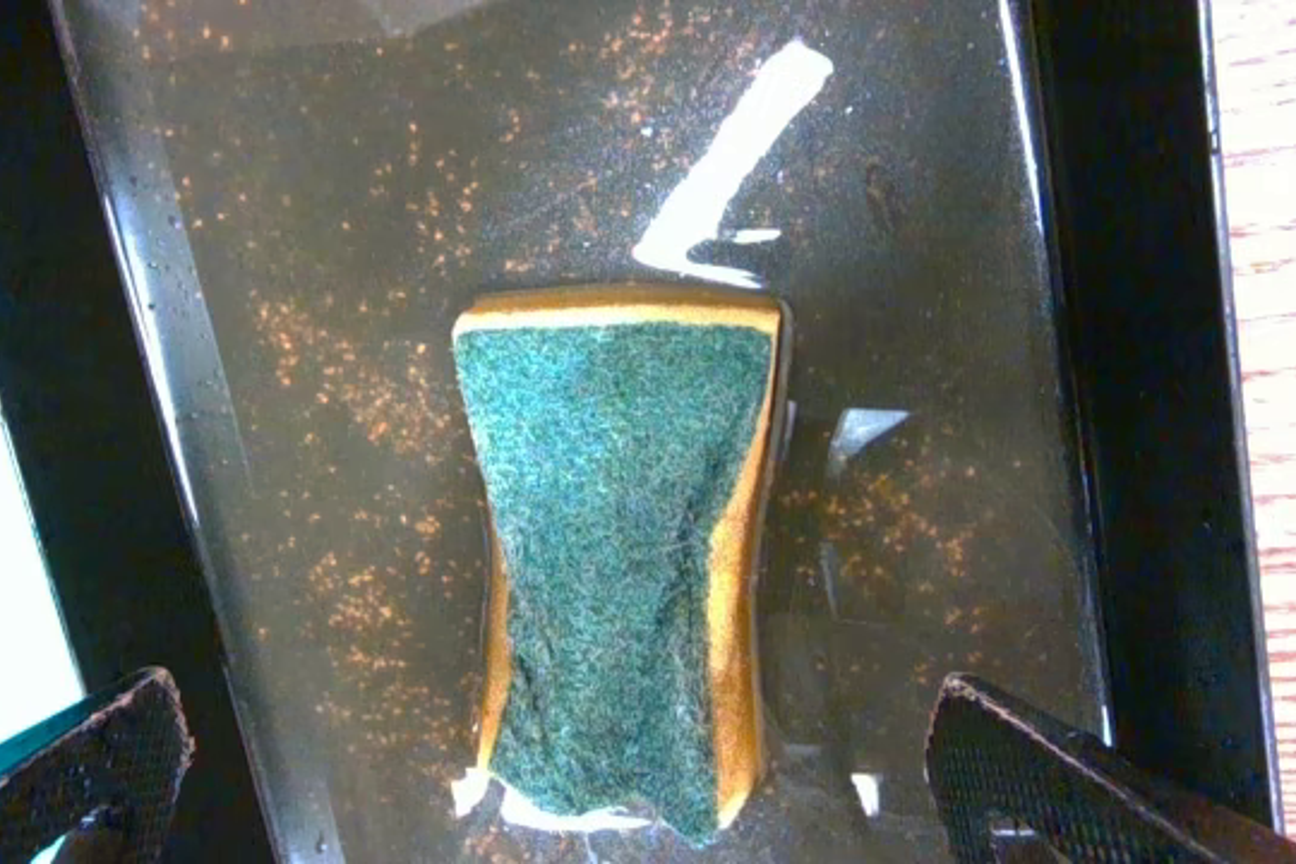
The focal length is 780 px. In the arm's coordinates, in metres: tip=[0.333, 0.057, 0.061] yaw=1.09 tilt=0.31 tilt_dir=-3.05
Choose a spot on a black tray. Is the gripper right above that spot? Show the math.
Black tray: at (1100, 361)
Spot straight below the gripper: (588, 605)
Offset right in the image ≈ 0.082 m
Offset up in the image ≈ 0.040 m
Image right, in the arm's axes = (cos(yaw), sin(yaw)) = (cos(1.09), sin(1.09)) = (0.462, 0.887)
Image up, in the arm's axes = (-sin(yaw), cos(yaw)) = (-0.887, 0.462)
Move = offset right * image right + offset up * image up = 0.082 * (0.462, 0.887) + 0.040 * (-0.887, 0.462) = (0.002, 0.091) m
Goal = tip + move = (0.333, 0.057) + (0.002, 0.091) = (0.335, 0.148) m
Distance to move = sqrt(0.002^2 + 0.091^2) = 0.091 m
Lined up (within 0.02 m)? 0.091 >= 0.02, so no
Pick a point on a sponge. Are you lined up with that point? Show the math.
Sponge: at (618, 565)
Spot straight below the gripper: (588, 605)
Offset right in the image ≈ 0.004 m
Offset up in the image ≈ 0.008 m
Image right, in the arm's axes = (cos(yaw), sin(yaw)) = (cos(1.09), sin(1.09)) = (0.462, 0.887)
Image up, in the arm's axes = (-sin(yaw), cos(yaw)) = (-0.887, 0.462)
Move = offset right * image right + offset up * image up = 0.004 * (0.462, 0.887) + 0.008 * (-0.887, 0.462) = (-0.005, 0.007) m
Goal = tip + move = (0.333, 0.057) + (-0.005, 0.007) = (0.328, 0.064) m
Distance to move = sqrt((-0.005)^2 + 0.007^2) = 0.009 m
Lined up (within 0.02 m)? 0.009 < 0.02, so yes
